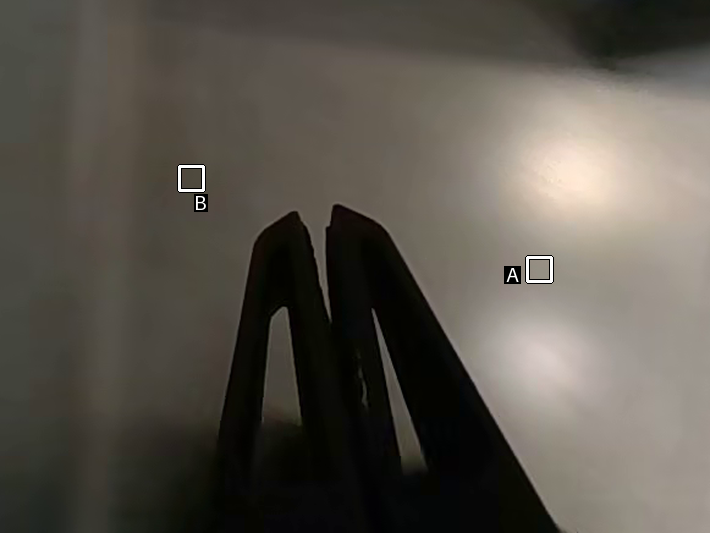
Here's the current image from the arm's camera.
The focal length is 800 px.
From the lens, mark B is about 84.3 centimeters away.
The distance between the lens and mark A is 94.1 centimeters.
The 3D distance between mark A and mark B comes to 41.0 centimeters.
